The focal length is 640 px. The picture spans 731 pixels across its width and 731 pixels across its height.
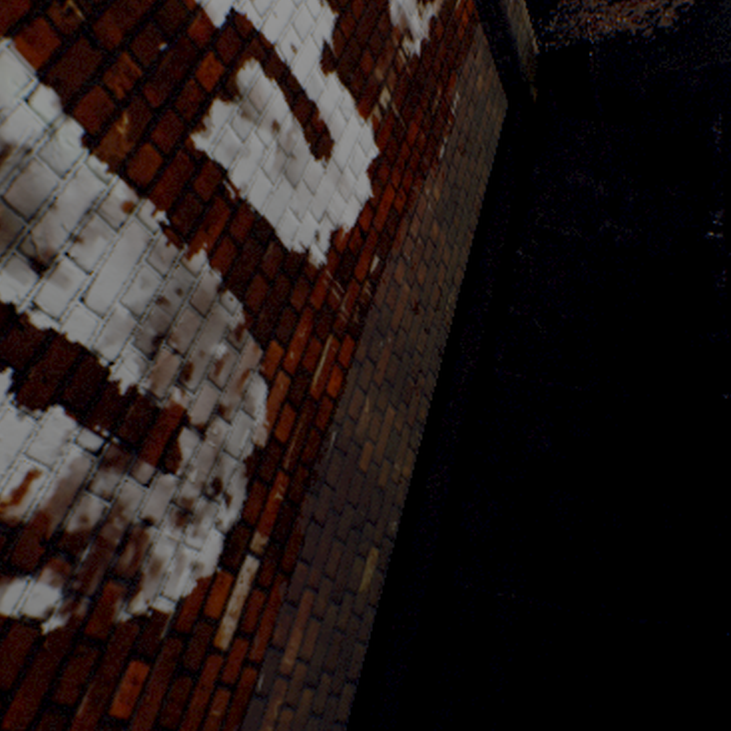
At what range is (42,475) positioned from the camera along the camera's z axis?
1633 mm

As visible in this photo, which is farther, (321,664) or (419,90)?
(419,90)

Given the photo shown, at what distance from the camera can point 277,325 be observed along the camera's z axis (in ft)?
7.85

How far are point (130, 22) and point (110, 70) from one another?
18 centimetres

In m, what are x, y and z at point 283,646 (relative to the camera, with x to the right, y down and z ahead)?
(-0.28, 1.01, 2.32)

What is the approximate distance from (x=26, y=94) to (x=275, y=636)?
1793mm

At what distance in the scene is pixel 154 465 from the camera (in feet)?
6.24

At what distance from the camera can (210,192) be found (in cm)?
215

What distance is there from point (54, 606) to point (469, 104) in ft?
12.0

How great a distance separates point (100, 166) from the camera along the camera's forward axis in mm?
1820

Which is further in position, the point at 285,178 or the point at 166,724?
the point at 285,178

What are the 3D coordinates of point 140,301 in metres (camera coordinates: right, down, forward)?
(-0.62, -0.18, 1.90)

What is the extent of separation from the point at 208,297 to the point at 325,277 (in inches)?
26.0

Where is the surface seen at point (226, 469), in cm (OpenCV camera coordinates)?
(-44, 34, 213)

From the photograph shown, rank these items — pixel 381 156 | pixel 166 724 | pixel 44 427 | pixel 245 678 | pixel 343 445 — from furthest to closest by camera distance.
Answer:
pixel 381 156 → pixel 343 445 → pixel 245 678 → pixel 166 724 → pixel 44 427

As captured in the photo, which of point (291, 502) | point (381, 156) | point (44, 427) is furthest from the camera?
point (381, 156)

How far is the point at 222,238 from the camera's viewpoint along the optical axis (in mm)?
2180

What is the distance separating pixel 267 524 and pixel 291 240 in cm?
106

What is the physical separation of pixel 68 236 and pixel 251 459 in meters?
0.90

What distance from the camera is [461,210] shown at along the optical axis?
3.91m

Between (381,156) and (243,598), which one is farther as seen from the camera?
(381,156)

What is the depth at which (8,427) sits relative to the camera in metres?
1.58

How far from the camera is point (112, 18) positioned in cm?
188
